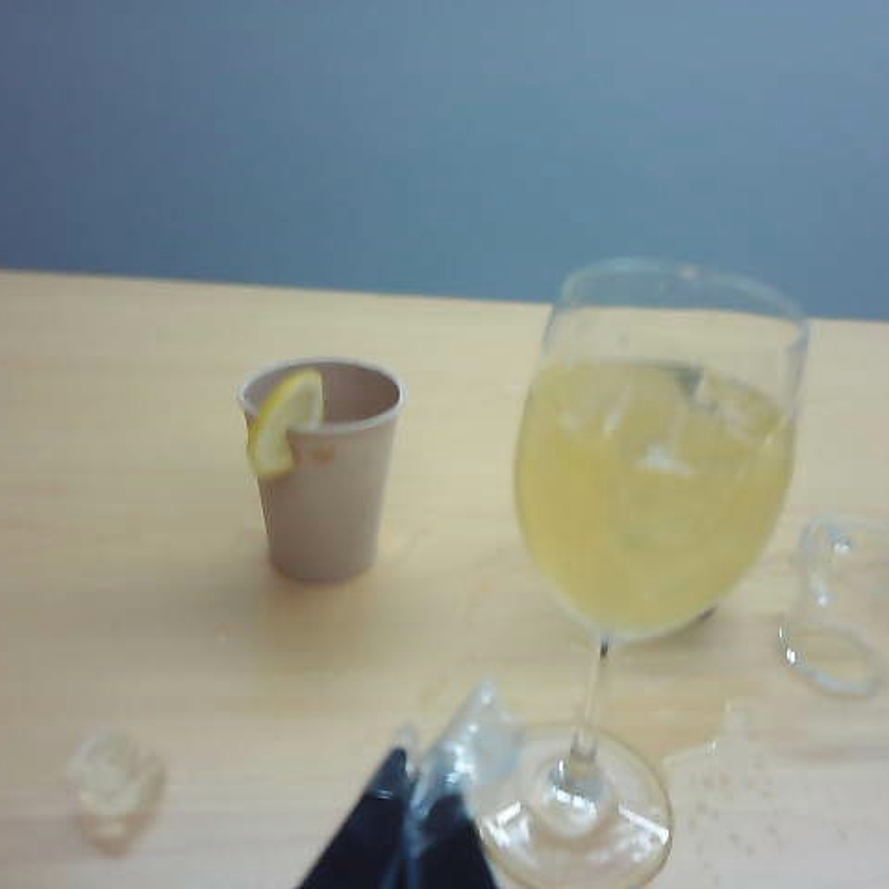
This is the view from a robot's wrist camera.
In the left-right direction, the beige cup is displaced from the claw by 2.7 in to the left.
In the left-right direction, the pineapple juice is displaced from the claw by 1.7 in to the right.
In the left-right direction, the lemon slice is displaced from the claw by 3.2 in to the left.
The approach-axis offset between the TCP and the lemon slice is 9.6 in.
